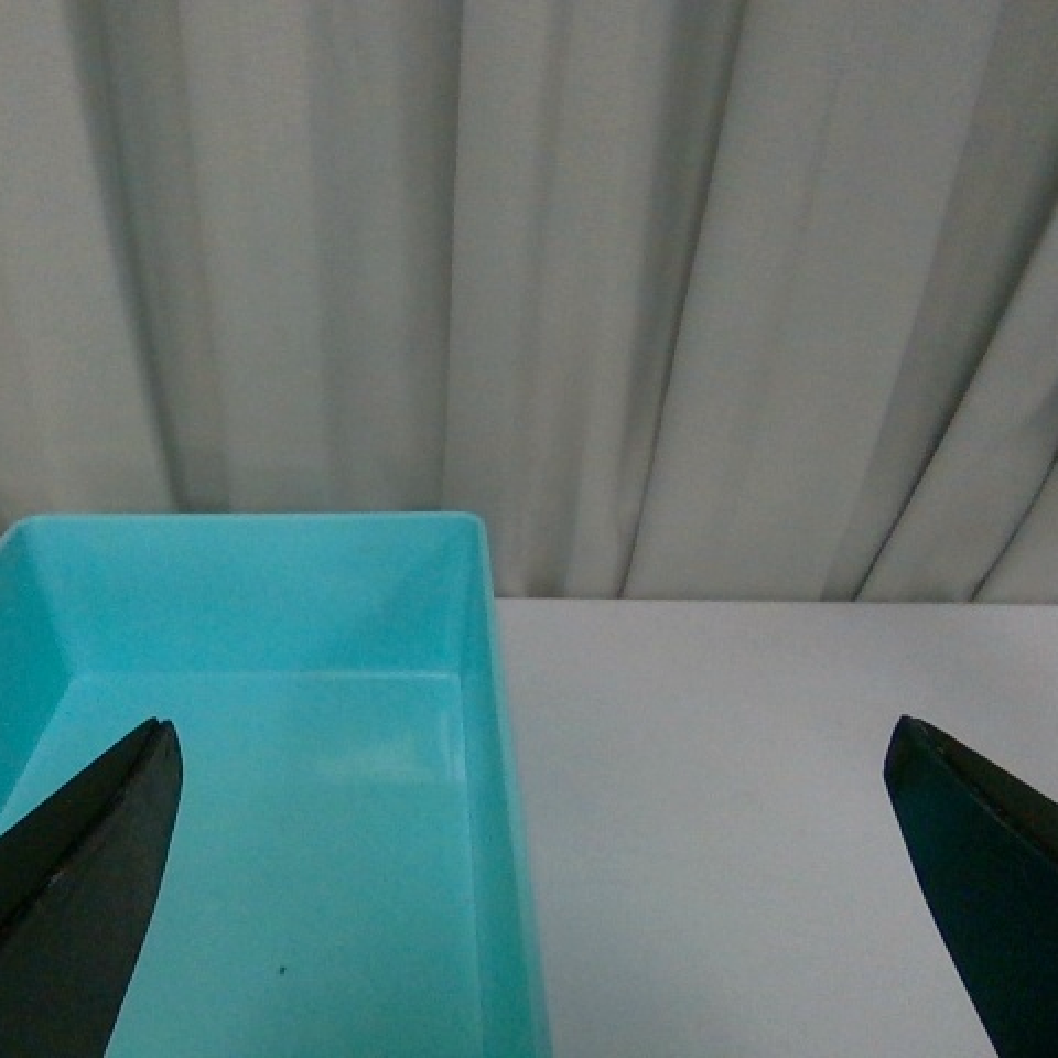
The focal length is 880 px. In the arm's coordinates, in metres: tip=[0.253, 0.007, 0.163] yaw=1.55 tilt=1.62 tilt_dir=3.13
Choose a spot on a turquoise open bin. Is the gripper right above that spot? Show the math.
Turquoise open bin: at (47, 664)
Where the gripper would land: below the picture
Gap right in the picture ≈ -0.213 m
Gap up in the picture ≈ 0.303 m
Picture right, in the arm's axes = (cos(yaw), sin(yaw)) = (cos(1.55), sin(1.55)) = (0.021, 1.000)
Picture up, in the arm's axes = (-sin(yaw), cos(yaw)) = (-1.000, 0.021)
Move = gap right · picture right + gap up · picture up = -0.213 · (0.021, 1.000) + 0.303 · (-1.000, 0.021) = (-0.307, -0.207) m
New position = tip + move = (0.253, 0.007) + (-0.307, -0.207) = (-0.054, -0.200) m
Length of the move = √((-0.307)² + (-0.207)²) = 0.370 m
Lined up (within 0.02 m)? 0.370 ≥ 0.02, so no
